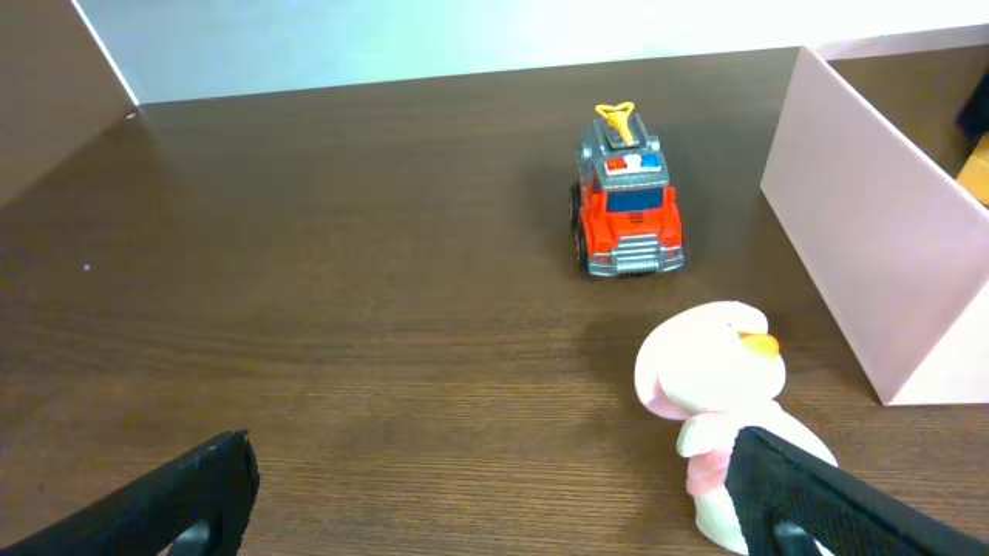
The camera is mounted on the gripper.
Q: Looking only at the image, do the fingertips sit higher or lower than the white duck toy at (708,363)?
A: Lower.
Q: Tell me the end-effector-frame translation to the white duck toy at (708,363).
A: 0.091 m right / 0.055 m down / 0.106 m forward.
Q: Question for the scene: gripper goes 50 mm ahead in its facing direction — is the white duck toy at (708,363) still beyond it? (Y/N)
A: Y
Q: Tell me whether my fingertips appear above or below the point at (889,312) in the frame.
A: Below.
